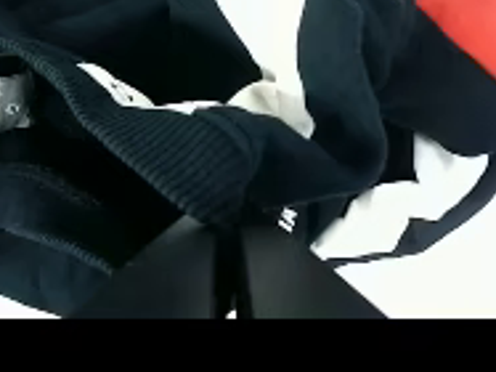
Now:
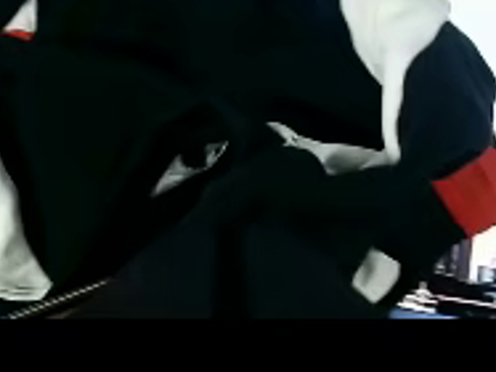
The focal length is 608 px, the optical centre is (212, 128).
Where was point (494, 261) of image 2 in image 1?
out of view
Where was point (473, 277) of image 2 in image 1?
out of view
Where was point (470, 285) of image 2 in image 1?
out of view
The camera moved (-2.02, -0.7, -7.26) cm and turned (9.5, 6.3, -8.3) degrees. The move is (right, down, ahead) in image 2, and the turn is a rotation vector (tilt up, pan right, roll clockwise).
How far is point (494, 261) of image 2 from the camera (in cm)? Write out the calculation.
In image 1: out of view, so can't triangulate
Estimated depth ≈ 38.7 cm
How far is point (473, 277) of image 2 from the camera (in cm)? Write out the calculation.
In image 1: out of view, so can't triangulate
Estimated depth ≈ 38.8 cm
